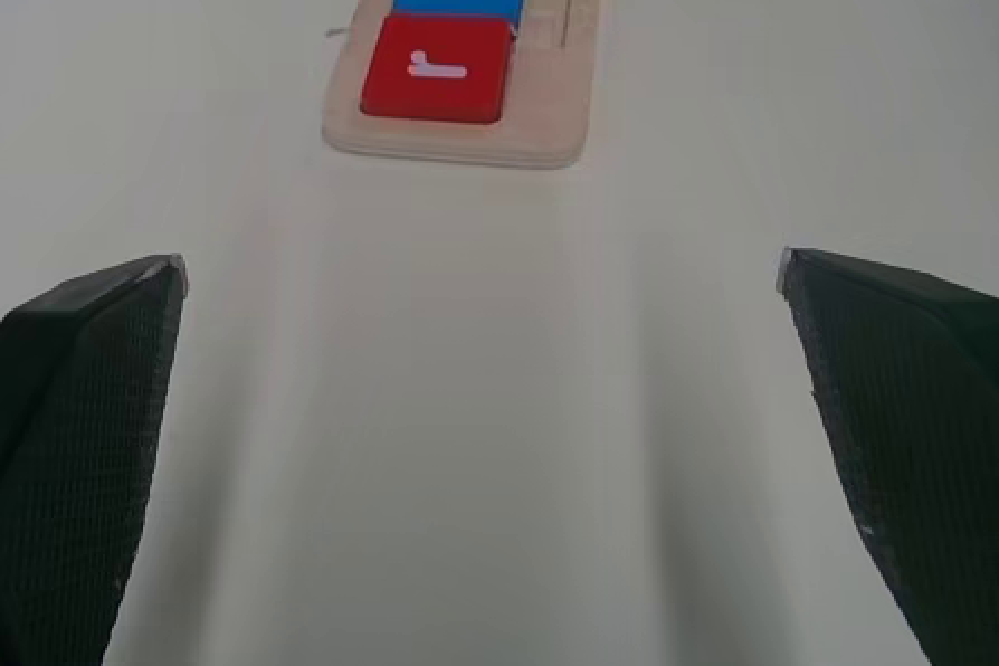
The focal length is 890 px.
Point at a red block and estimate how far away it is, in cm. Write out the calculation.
Location: (439, 68)
Edges: (372, 62), (506, 72)
Size in pixels = √((506 - 372)² + (72 - 62)²) = 134 px
Real size ≈ 3.0 cm
Distance = focal length · real size / size in pixels = 890 · 3.0 / 134 = 19.9 cm
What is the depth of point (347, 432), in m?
0.152
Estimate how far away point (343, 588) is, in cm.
13.5
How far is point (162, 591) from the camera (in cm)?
13.8
